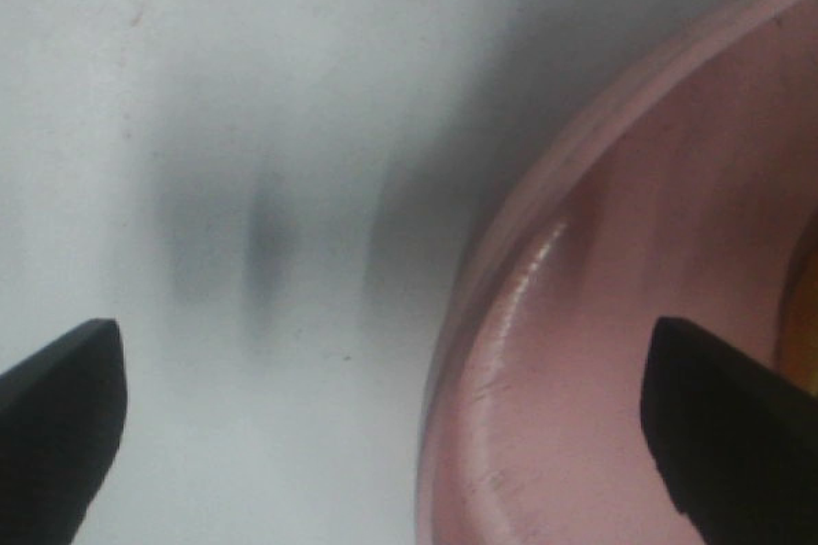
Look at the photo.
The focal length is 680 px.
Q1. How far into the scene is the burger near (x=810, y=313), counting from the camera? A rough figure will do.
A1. 15 centimetres.

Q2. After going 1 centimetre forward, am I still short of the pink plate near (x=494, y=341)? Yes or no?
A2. Yes.

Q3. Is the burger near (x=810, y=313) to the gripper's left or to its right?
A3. Right.

